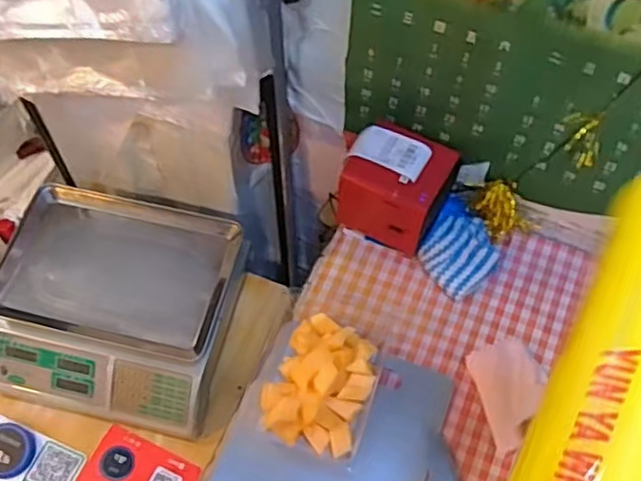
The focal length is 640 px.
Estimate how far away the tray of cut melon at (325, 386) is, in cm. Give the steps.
Opposite edges: (334, 321), (289, 445)
Actual span ≈ 16.7 cm
Apparent span = √((334 − 289)² + (445 − 321)²) = 132 px
Depth = focal length × actual span ÷ apparent span = 640 × 16.7 ÷ 132 = 81.0 cm
